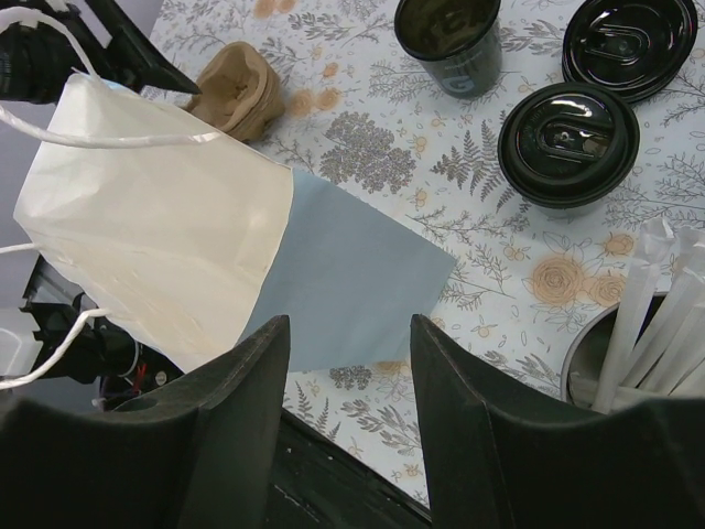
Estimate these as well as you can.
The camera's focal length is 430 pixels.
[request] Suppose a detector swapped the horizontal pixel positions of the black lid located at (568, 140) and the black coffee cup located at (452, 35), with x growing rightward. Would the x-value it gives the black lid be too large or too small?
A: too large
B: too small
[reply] B
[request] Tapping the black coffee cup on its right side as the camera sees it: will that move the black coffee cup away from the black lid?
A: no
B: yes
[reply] B
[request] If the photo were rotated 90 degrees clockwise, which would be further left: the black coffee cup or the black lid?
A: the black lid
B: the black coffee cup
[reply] A
